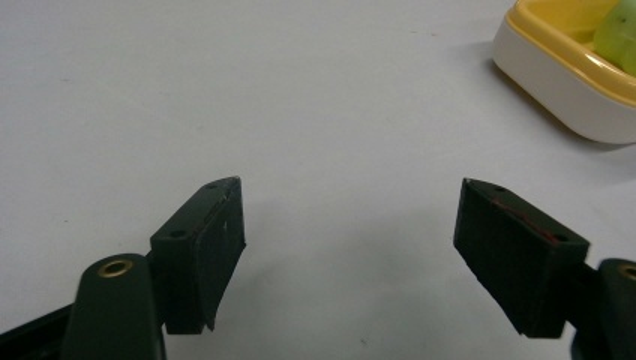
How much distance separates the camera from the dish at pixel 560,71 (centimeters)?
22.5 centimeters
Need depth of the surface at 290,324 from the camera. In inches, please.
5.6 inches
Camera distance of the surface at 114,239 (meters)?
0.134 meters
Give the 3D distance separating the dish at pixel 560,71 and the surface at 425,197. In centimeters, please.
13.9 centimeters
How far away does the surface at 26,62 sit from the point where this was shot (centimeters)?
19.7 centimeters
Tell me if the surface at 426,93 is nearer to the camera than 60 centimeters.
Yes
